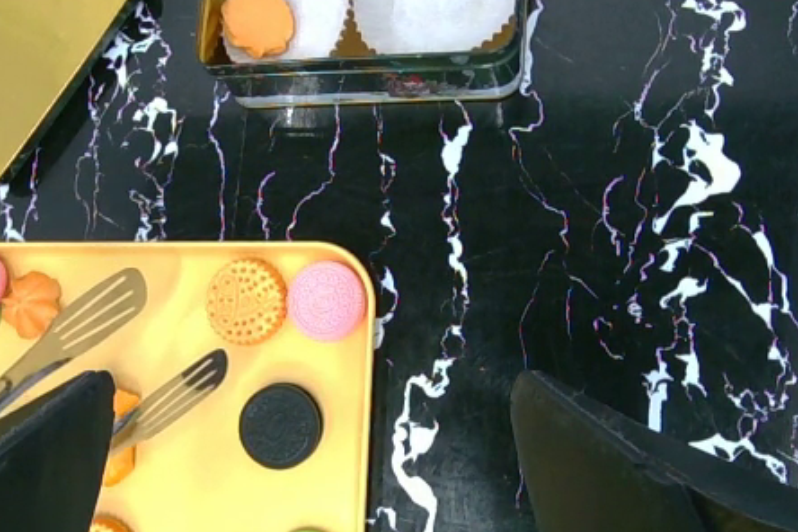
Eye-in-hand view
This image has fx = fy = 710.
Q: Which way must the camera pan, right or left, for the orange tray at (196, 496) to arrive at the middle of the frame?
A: Left.
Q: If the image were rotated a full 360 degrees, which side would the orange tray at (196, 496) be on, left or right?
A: Left.
